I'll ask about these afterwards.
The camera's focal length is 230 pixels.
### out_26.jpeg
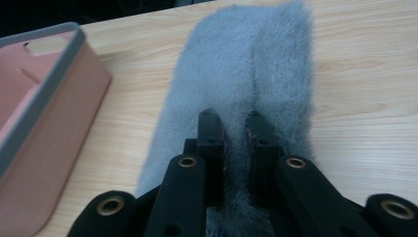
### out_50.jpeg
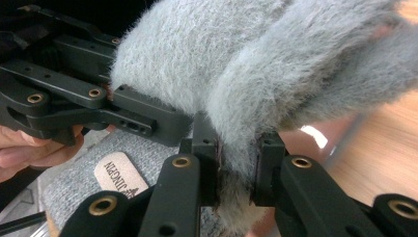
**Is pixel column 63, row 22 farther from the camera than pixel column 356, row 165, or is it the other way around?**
Pixel column 356, row 165.

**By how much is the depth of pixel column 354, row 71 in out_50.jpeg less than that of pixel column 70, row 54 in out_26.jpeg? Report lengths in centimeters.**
18.7 cm.

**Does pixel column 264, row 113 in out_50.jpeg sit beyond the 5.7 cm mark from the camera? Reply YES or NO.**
YES.

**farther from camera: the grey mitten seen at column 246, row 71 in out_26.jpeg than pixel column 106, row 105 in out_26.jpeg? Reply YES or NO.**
NO.

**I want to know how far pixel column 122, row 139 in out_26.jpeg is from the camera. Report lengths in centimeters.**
Approximately 28.3 cm.

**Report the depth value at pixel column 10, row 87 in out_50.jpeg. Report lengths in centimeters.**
Approximately 10.4 cm.

